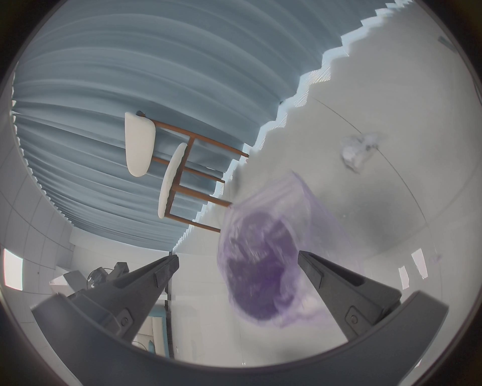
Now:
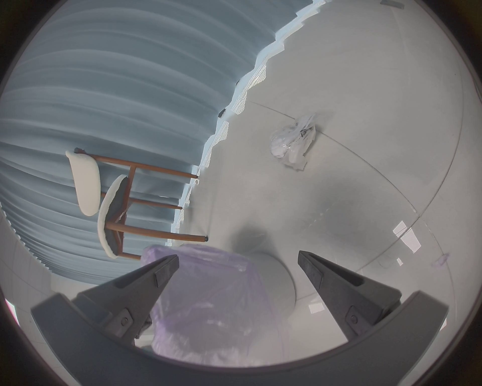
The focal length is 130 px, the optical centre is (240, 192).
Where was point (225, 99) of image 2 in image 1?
[290, 91]
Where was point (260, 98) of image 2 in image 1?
[326, 100]
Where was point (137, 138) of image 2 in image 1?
[201, 111]
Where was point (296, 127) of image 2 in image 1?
[362, 141]
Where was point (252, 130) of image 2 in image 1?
[317, 127]
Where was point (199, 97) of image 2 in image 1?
[266, 83]
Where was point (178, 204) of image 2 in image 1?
[222, 178]
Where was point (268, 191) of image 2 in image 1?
[328, 182]
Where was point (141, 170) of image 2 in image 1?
[198, 141]
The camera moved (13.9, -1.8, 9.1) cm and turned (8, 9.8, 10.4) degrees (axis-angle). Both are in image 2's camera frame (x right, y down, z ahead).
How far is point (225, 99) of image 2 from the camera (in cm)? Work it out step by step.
In image 1: (290, 91)
Lens distortion: too large to triangulate
Depth by eye ≈ 53.6 cm
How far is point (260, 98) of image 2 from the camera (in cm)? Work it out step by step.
In image 1: (326, 100)
Lens distortion: too large to triangulate
Depth by eye ≈ 43.2 cm
